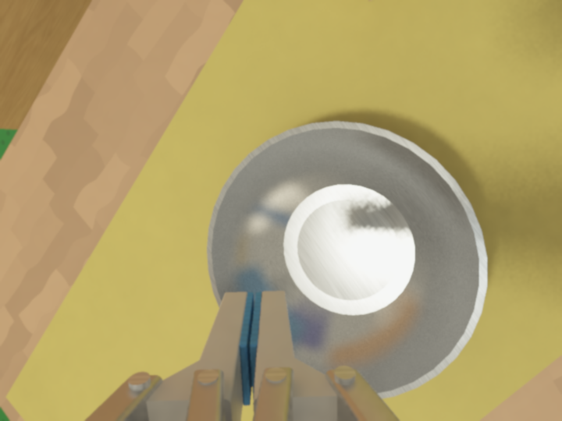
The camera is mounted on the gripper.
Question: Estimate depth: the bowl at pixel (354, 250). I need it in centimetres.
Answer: approx. 23 cm

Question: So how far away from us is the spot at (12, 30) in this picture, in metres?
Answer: approx. 0.56 m

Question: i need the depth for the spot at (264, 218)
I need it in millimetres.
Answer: approx. 241 mm

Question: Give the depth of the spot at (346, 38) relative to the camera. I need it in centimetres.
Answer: approx. 23 cm

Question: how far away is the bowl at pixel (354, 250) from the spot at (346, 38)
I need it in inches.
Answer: approx. 5 in

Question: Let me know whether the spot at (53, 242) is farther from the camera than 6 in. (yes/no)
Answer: yes

